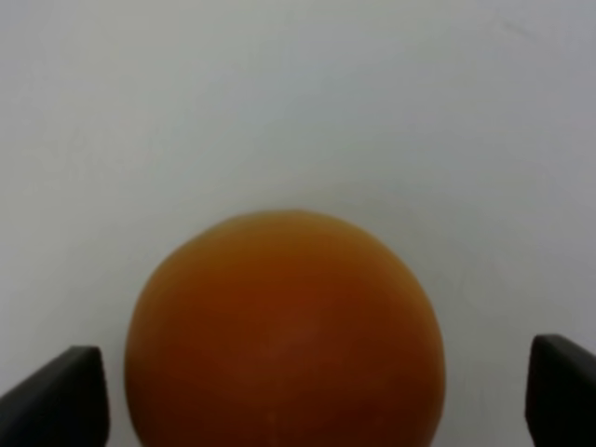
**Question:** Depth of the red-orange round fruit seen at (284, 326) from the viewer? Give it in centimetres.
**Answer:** 10.8 centimetres

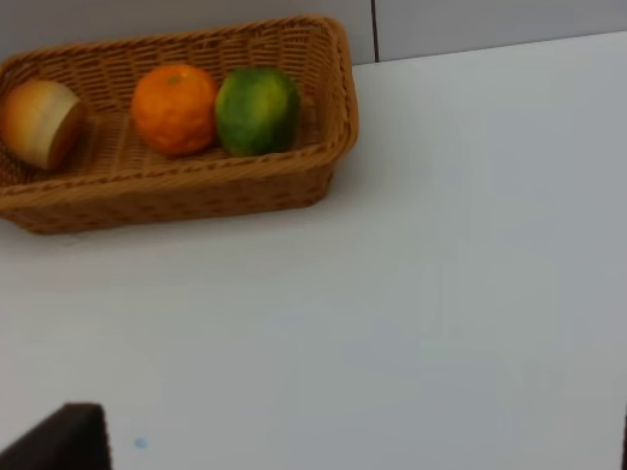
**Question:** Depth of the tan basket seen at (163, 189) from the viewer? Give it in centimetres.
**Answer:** 51.0 centimetres

